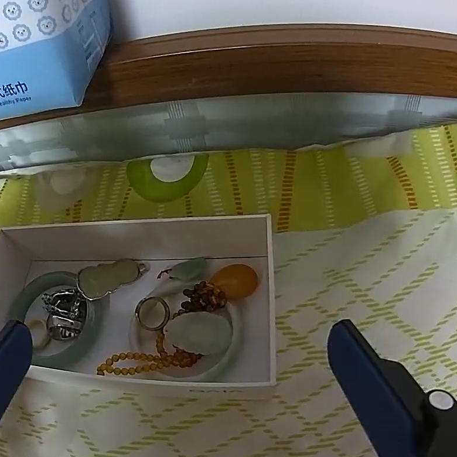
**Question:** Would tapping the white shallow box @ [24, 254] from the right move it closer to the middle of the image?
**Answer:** no

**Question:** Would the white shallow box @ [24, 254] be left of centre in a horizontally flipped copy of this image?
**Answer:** no

